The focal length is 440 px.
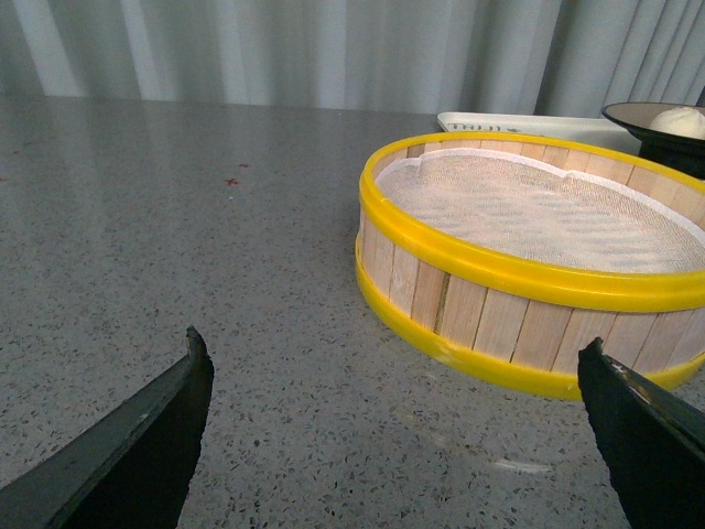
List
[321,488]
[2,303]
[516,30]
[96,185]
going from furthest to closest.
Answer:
1. [516,30]
2. [96,185]
3. [2,303]
4. [321,488]

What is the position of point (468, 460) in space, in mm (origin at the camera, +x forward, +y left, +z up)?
(178, -47, -77)

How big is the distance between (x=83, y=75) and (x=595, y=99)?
0.821m

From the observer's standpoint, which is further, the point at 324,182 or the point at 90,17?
the point at 90,17

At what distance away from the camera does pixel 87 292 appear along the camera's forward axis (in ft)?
0.855

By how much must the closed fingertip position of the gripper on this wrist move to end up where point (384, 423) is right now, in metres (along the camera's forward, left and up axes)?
(0.089, -0.005, -0.045)

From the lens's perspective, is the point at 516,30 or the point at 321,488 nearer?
the point at 321,488

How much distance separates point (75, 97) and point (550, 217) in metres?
0.753

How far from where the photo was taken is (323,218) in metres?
0.362

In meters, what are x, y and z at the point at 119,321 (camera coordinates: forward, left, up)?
(0.240, 0.128, -0.028)

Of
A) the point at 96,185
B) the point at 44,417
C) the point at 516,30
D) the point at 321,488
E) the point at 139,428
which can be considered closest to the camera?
the point at 139,428

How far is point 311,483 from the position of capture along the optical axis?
0.544 feet

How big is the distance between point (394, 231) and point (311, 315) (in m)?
0.073

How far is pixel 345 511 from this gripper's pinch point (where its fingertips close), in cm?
8.7

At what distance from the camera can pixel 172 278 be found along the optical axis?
278mm

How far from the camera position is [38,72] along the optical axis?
26.96 inches

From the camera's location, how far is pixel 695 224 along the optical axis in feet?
0.911

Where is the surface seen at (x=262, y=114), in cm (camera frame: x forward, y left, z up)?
(66.8, 13.6, 23.9)

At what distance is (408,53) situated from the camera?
0.680 m

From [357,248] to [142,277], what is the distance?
13.8 centimetres

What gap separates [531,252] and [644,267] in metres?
0.067

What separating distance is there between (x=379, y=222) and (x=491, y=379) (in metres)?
0.095

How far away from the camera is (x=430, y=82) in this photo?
2.285 ft

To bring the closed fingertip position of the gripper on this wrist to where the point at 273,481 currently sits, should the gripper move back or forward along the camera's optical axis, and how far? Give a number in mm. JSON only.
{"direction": "forward", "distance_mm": 64}

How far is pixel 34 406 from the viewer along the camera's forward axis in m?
0.189

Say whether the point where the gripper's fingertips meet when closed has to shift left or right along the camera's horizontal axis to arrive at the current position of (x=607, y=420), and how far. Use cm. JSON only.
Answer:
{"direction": "right", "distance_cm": 4.3}
